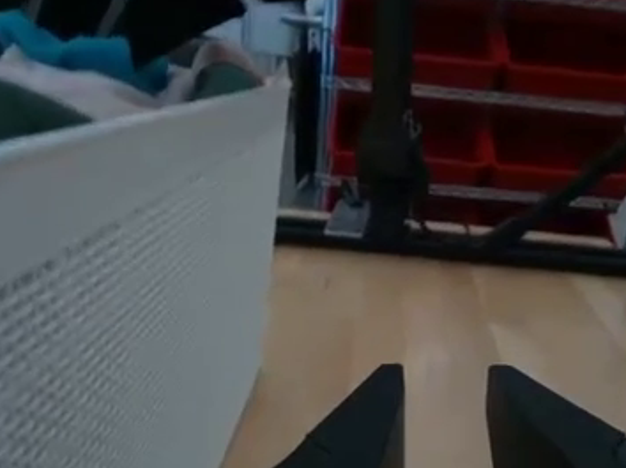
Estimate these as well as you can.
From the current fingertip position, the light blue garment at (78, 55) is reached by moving 14 centimeters to the left, 7 centimeters up and 15 centimeters forward.
